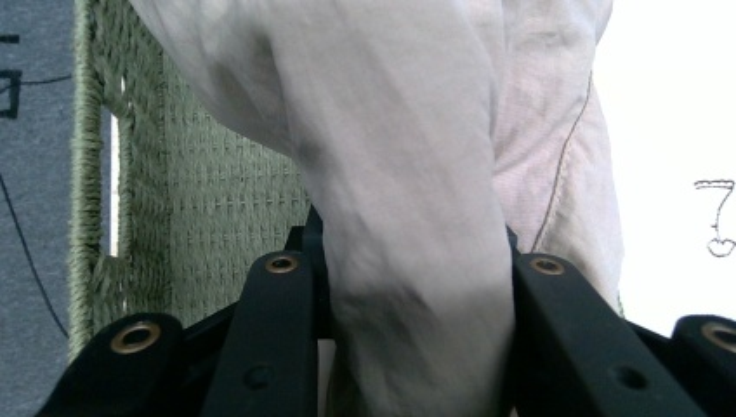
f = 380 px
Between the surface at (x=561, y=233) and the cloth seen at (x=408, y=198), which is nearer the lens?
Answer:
The cloth seen at (x=408, y=198)
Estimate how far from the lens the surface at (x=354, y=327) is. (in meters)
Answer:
Approximately 0.074 meters
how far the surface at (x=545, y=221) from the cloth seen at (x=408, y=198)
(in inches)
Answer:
Approximately 1.9 inches
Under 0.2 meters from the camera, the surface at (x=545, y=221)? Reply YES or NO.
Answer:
YES
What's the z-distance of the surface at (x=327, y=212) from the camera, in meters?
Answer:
Approximately 0.072 meters
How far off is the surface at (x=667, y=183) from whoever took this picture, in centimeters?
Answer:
Approximately 33.9 centimeters
